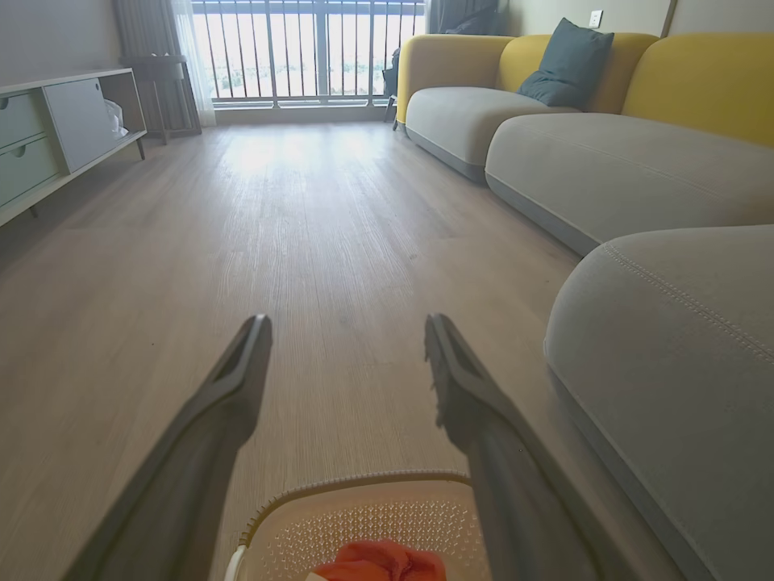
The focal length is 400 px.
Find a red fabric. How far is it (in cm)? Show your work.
Pixel: (371, 559)
Edges: (334, 560), (441, 560)
Apparent span = 441 − 334 = 107 px
True span ≈ 11.7 cm
Distance = focal length × true span ÷ apparent span = 400 × 11.7 ÷ 107 = 43.7 cm
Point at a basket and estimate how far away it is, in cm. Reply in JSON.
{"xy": [406, 507], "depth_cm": 47.9}
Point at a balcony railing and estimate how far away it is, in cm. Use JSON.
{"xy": [288, 51], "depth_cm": 317.9}
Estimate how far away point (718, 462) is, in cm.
39.0
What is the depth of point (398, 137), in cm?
269.8
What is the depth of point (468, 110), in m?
1.790
